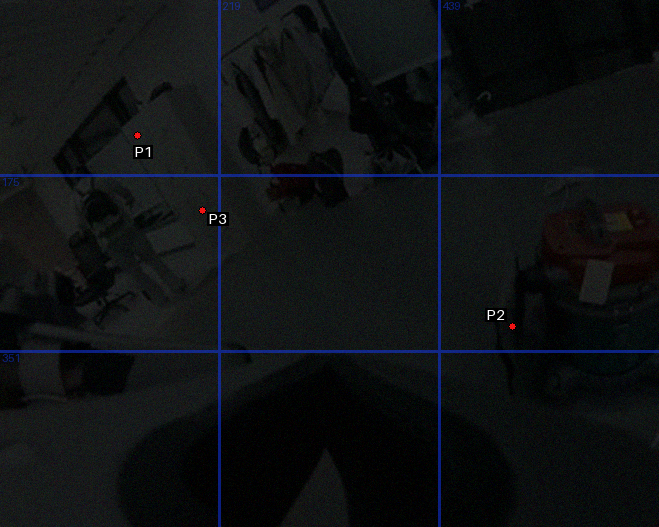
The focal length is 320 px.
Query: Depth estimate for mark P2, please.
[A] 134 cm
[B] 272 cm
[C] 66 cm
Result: [C] 66 cm
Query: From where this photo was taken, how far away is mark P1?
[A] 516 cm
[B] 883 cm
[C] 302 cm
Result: [C] 302 cm
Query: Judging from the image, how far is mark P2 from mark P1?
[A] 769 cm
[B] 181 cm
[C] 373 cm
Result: [C] 373 cm
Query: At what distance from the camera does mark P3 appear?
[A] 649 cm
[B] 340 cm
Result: [B] 340 cm
